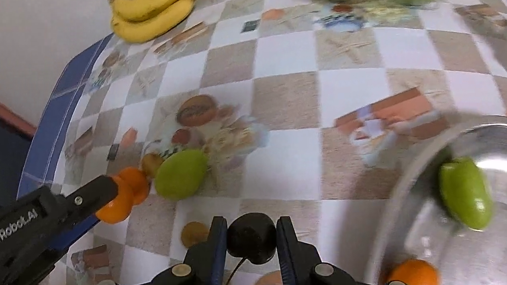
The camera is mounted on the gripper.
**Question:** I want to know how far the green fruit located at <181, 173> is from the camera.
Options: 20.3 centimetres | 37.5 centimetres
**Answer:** 20.3 centimetres

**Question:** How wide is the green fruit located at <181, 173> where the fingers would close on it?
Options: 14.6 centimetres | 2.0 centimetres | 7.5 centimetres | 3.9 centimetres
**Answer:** 3.9 centimetres

